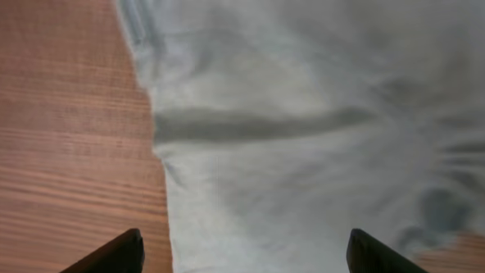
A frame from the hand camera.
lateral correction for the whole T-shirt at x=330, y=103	Right by 4.3 cm.
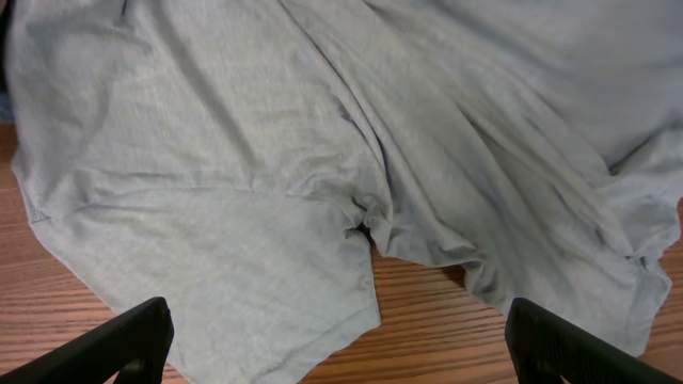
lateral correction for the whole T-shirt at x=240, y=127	Left by 7.0 cm.
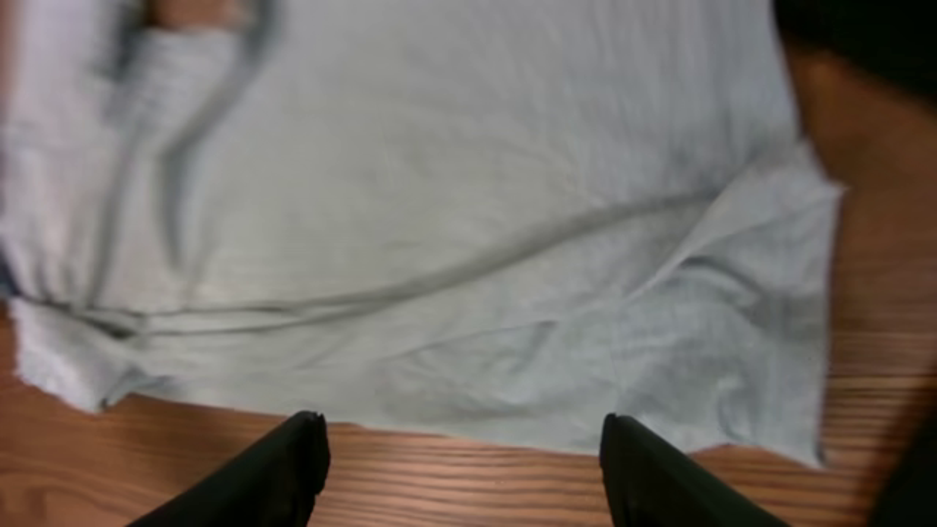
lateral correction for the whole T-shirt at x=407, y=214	Left by 3.3 cm.
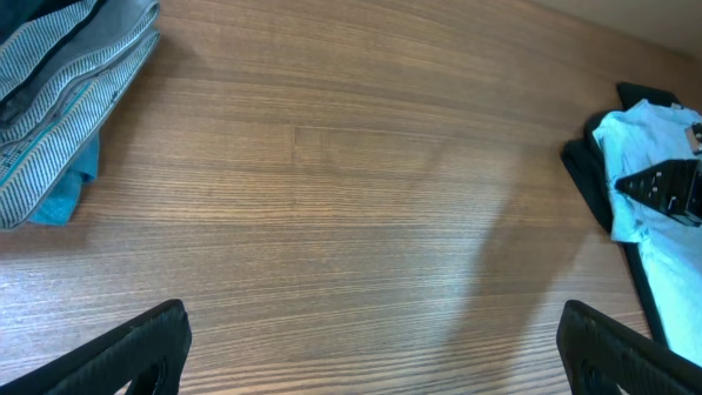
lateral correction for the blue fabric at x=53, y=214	Left by 23.4 cm.
